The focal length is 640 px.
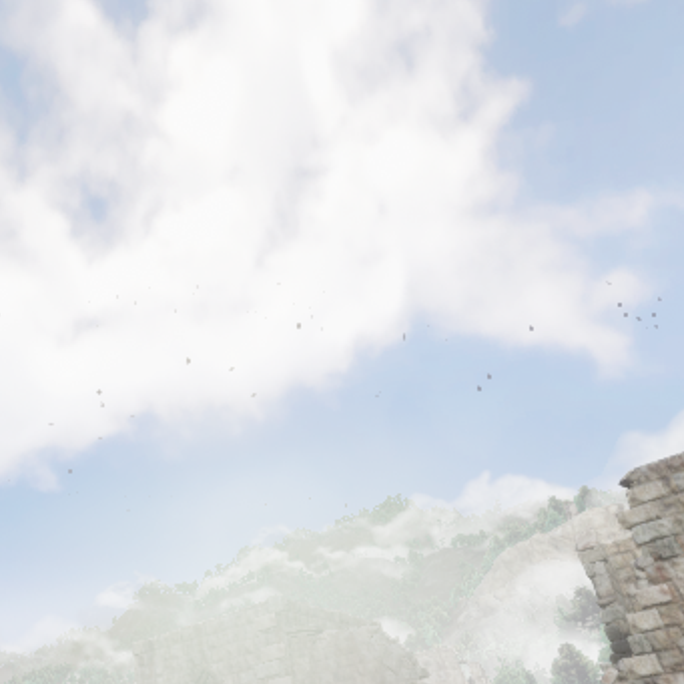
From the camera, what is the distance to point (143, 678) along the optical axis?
17.9 m

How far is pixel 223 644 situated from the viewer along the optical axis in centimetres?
1709

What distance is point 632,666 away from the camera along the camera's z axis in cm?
1302

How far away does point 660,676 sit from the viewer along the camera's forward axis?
12808mm

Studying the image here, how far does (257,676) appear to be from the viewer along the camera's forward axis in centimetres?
1602

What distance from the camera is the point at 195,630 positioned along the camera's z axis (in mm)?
17793

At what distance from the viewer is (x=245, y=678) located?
16.2 m

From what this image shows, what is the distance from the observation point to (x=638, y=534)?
14.2m

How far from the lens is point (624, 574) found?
18994 mm
